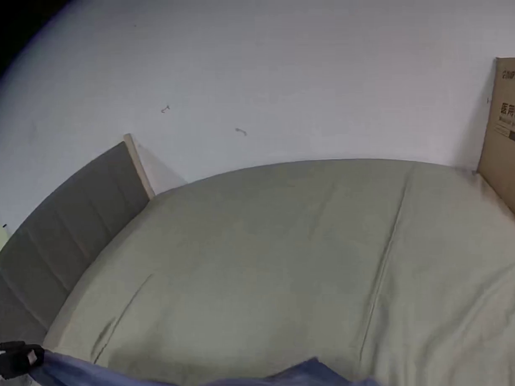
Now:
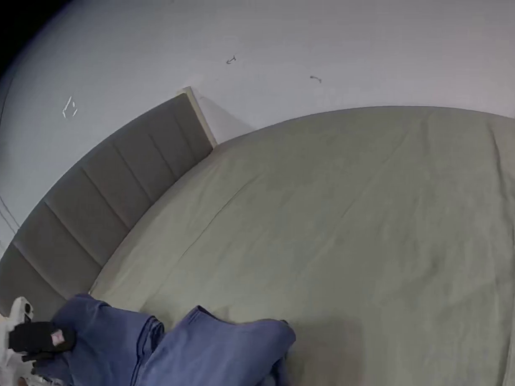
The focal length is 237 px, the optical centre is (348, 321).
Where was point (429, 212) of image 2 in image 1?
[270, 347]
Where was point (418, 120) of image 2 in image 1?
[326, 185]
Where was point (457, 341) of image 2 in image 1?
out of view
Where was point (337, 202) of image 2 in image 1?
[199, 326]
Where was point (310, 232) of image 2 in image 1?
[173, 364]
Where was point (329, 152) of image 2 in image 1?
[220, 241]
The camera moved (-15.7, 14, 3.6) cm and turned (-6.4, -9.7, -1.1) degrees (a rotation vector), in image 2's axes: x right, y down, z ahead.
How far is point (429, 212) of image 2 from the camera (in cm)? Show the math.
Match in image 1: (270, 347)
Lens distortion: too large to triangulate
Depth ≈ 27.9 cm
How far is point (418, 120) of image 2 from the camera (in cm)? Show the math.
Match in image 1: (326, 185)
Lens distortion: too large to triangulate
Depth ≈ 50.4 cm
